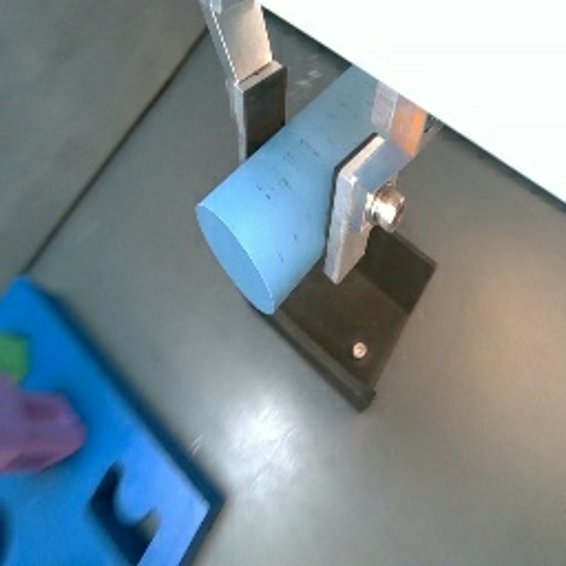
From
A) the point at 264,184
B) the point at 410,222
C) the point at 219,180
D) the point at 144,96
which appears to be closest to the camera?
the point at 264,184

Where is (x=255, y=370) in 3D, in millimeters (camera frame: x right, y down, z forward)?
(-18, 57, 307)

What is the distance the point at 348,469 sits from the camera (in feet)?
0.91

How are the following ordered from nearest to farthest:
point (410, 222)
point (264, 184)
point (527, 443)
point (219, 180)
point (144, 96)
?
point (264, 184) < point (527, 443) < point (410, 222) < point (219, 180) < point (144, 96)

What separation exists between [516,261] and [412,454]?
0.16m

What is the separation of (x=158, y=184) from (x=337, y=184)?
29.6 centimetres

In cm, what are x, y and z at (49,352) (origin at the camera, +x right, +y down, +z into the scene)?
(-18.6, 4.1, 28.1)

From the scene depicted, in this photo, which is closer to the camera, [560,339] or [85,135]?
[560,339]

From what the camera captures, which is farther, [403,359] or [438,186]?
[438,186]

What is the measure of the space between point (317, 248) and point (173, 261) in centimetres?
23.7

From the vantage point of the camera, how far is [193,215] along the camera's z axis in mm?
353

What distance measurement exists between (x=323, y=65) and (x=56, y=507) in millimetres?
394

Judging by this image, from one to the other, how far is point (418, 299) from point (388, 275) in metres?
0.03

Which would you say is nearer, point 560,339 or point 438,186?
point 560,339

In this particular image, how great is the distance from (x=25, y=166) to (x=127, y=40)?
0.14 meters

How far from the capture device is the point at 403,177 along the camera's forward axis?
1.100 ft

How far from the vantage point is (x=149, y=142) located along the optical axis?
1.254 feet

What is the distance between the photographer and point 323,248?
5.55 inches

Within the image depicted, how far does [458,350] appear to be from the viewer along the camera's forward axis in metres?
0.29

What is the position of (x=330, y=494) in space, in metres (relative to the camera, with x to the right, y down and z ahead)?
(0.043, 0.125, 0.276)

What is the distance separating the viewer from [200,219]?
0.14m

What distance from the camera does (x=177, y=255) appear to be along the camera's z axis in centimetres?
34.4

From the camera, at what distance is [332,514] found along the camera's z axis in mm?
272
